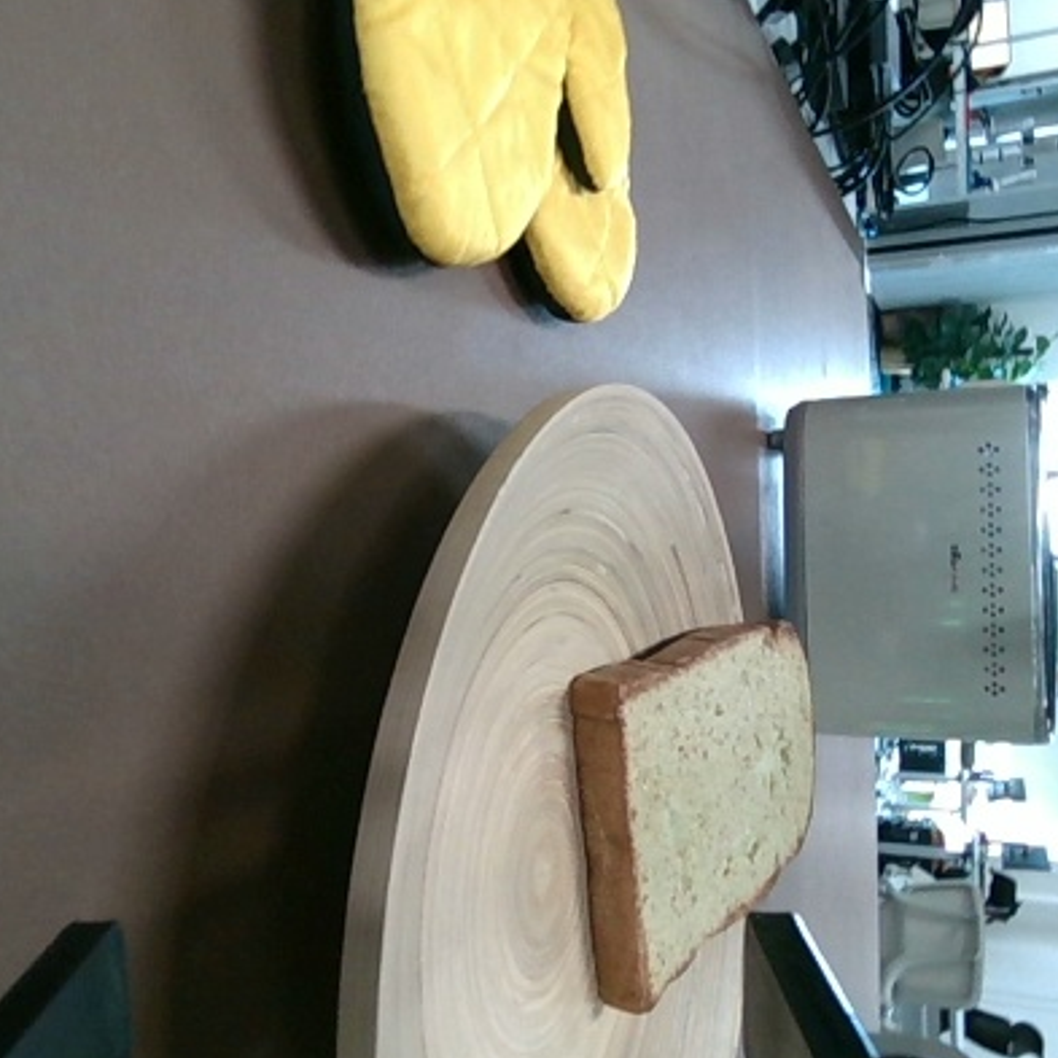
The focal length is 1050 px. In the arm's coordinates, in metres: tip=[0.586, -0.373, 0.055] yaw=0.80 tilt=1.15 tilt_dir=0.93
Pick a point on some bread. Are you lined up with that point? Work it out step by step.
Bread: at (695, 798)
Going straight down, the gripper lands at: (152, 892)
Gap right in the image ≈ 0.220 m
Gap up in the image ≈ -0.025 m (measured in the arm's xy plane; from this camera angle, the point appears above the landing spot)
Image right, in the arm's axes = (cos(yaw), sin(yaw)) = (cos(0.80), sin(0.80)) = (0.697, 0.717)
Image up, in the arm's axes = (-sin(yaw), cos(yaw)) = (-0.717, 0.697)
Move = gap right * image right + gap up * image up = 0.220 * (0.697, 0.717) + (-0.025) * (-0.717, 0.697) = (0.171, 0.140) m
Target = tip + move = (0.586, -0.373) + (0.171, 0.140) = (0.757, -0.233) m
Length of the move = sqrt(0.171^2 + 0.140^2) = 0.221 m
Lined up (within 0.02 m)? 0.221 >= 0.02, so no
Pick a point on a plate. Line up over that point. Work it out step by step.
Plate: at (499, 773)
Going straight down, the gripper lands at: (152, 892)
Gap right in the image ≈ 0.114 m
Gap up in the image ≈ 0.002 m
Image right, in the arm's axes = (cos(yaw), sin(yaw)) = (cos(0.80), sin(0.80)) = (0.697, 0.717)
Image up, in the arm's axes = (-sin(yaw), cos(yaw)) = (-0.717, 0.697)
Move = gap right * image right + gap up * image up = 0.114 * (0.697, 0.717) + 0.002 * (-0.717, 0.697) = (0.078, 0.083) m
Target = tip + move = (0.586, -0.373) + (0.078, 0.083) = (0.664, -0.290) m
Length of the move = sqrt(0.078^2 + 0.083^2) = 0.114 m
Lined up before moving (within 0.02 m)? 0.114 >= 0.02, so no
